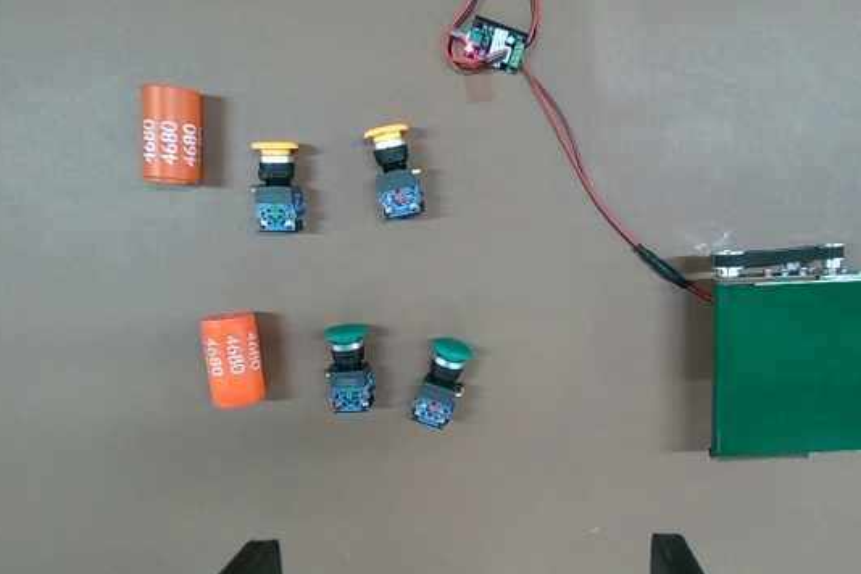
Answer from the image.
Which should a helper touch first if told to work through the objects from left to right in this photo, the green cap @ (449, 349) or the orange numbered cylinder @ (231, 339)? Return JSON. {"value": "the orange numbered cylinder"}
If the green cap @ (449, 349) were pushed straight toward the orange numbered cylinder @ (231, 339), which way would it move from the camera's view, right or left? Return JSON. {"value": "left"}
